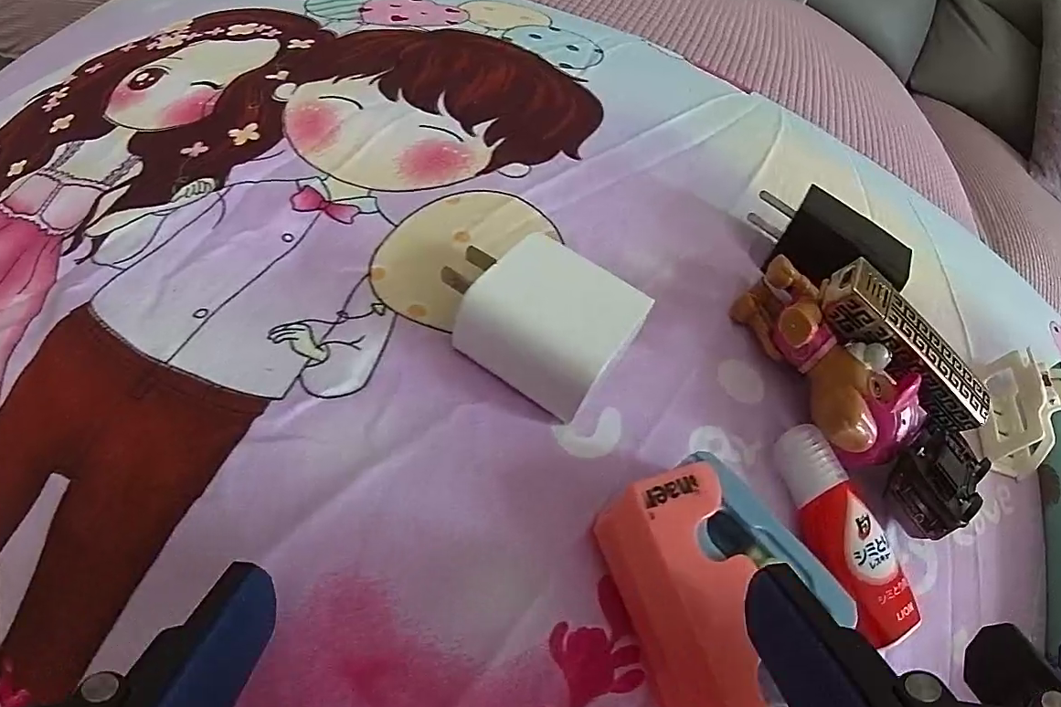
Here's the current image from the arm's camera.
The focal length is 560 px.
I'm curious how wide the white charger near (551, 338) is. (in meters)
Around 0.043 meters across.
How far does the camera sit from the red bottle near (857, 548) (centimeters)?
Roughly 13.6 centimeters.
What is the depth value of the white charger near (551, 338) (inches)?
The camera is 5.6 inches from the white charger near (551, 338).
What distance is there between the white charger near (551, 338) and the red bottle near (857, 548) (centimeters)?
Around 10.7 centimeters, point to point.
